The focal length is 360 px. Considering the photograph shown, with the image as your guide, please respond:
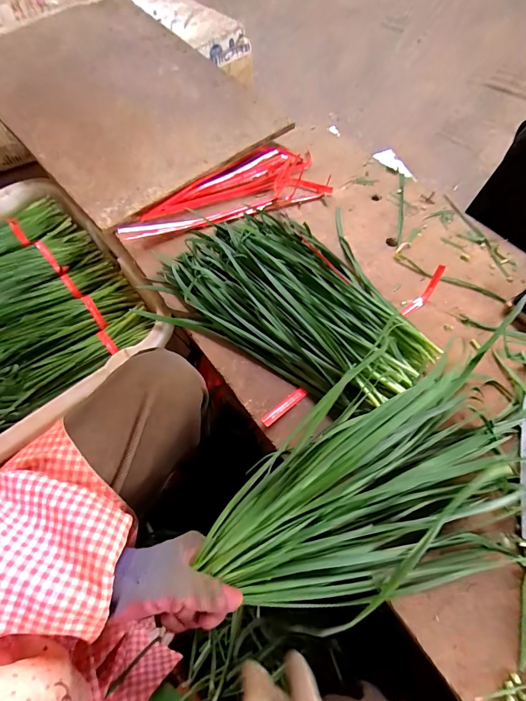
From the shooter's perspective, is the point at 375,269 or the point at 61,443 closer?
the point at 61,443

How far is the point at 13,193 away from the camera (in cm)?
65.5

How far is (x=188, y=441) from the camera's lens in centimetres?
39.6

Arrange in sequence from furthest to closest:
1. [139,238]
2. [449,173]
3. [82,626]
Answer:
1. [449,173]
2. [139,238]
3. [82,626]

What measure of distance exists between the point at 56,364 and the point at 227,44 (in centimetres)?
86.7

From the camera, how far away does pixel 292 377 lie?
446 mm

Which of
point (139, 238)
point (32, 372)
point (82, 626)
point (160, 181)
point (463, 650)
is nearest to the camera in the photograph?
point (82, 626)

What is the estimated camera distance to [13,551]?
28.9 centimetres

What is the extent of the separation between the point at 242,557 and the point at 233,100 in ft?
2.83

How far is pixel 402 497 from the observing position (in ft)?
1.16

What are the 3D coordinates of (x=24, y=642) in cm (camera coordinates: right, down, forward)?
(-21.1, 25.9, 31.6)

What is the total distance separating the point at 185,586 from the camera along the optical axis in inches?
11.91

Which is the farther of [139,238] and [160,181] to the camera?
[160,181]

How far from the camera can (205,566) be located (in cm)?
32.1

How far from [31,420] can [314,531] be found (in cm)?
35.7

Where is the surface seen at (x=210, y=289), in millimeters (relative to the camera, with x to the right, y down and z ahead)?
(-74, -85, 499)

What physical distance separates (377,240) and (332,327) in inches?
8.67

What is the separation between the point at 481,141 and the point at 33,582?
178.9 cm

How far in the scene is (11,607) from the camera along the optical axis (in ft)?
0.91

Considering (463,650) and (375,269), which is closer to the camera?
(463,650)

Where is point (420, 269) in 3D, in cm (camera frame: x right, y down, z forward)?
(24.4, -12.5, 55.3)

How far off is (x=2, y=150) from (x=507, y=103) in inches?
77.56

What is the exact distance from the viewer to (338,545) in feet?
1.10
